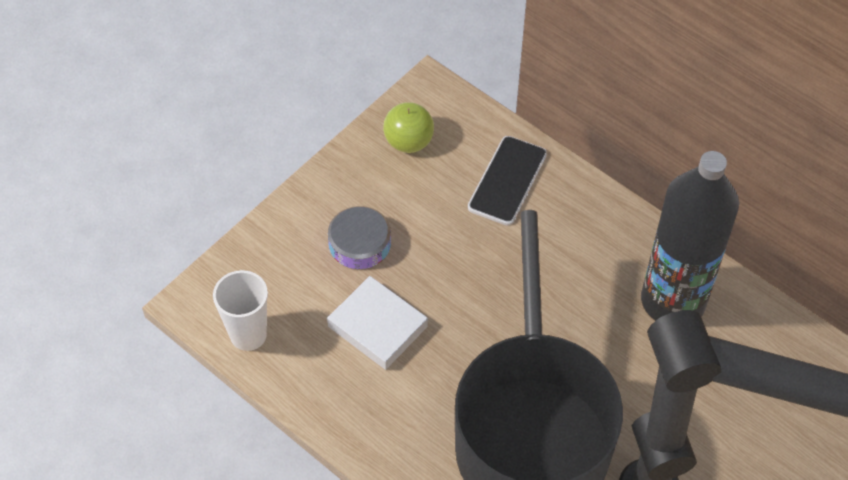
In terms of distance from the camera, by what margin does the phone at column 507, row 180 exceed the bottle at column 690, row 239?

~0.29 m

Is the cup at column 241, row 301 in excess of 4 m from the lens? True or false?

false

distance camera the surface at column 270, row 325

~1.91 m

